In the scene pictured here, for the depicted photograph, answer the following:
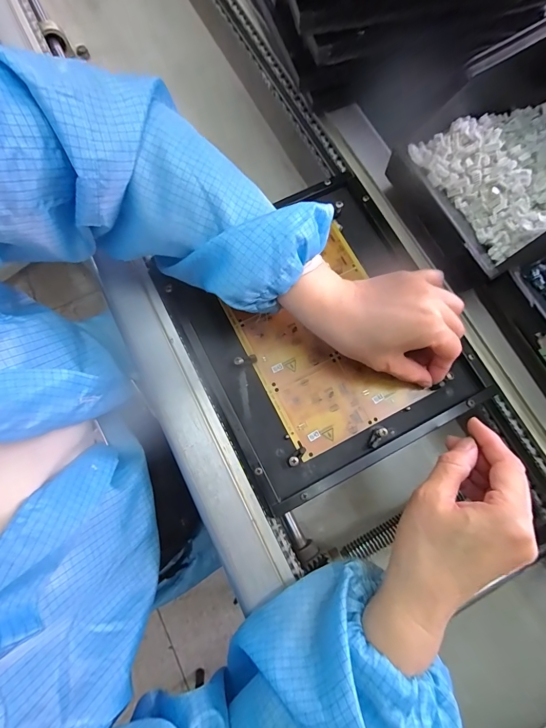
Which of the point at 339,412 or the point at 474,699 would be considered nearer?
the point at 339,412

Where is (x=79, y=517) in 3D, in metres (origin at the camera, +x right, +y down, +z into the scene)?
(-0.131, 0.104, 0.235)

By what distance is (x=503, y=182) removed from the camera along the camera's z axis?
31.4 centimetres

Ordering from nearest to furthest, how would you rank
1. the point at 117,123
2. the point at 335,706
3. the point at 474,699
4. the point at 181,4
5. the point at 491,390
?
the point at 335,706 → the point at 117,123 → the point at 491,390 → the point at 474,699 → the point at 181,4

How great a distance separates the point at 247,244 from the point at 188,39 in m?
0.58

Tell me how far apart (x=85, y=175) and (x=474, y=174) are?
32.3cm

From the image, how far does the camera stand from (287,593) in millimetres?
258

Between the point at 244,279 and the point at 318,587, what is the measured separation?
0.23m

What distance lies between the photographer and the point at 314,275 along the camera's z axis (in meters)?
0.26

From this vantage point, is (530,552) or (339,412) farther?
(339,412)

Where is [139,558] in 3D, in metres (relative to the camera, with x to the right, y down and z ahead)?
(-0.112, 0.163, 0.290)

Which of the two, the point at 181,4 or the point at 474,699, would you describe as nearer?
the point at 474,699

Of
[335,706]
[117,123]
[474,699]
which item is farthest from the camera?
[474,699]

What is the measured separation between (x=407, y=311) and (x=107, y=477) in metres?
0.26

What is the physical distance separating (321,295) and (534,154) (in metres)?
0.28

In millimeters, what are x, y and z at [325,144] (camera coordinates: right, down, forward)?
(60, -252, 398)

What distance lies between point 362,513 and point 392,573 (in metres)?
0.18

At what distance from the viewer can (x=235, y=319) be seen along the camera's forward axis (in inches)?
13.21

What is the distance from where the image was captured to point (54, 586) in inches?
8.53

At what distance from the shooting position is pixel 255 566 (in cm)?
28.3

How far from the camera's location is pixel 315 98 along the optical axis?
37.2 centimetres

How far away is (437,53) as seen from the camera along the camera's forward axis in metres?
0.35

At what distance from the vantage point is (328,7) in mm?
288
